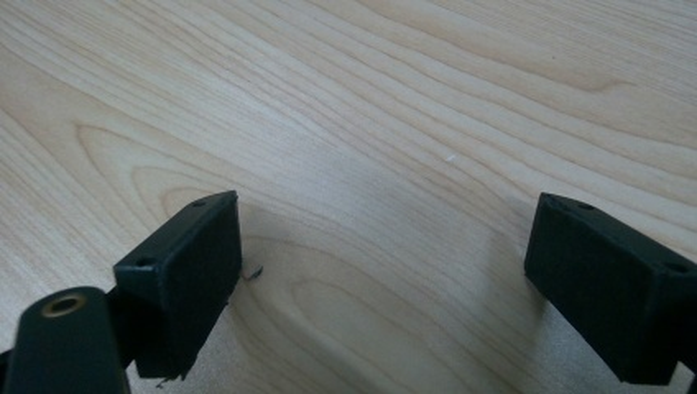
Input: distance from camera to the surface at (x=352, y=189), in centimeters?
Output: Roughly 11.3 centimeters from the viewpoint.
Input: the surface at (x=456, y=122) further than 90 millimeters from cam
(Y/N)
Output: Y
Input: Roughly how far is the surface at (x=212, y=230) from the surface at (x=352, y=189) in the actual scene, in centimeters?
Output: Estimated: 4.9 centimeters.
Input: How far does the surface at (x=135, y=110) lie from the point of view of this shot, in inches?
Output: 5.1 inches.
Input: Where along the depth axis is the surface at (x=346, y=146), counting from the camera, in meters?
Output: 0.121 meters from the camera.
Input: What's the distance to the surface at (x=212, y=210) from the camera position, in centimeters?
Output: Looks like 7.7 centimeters.
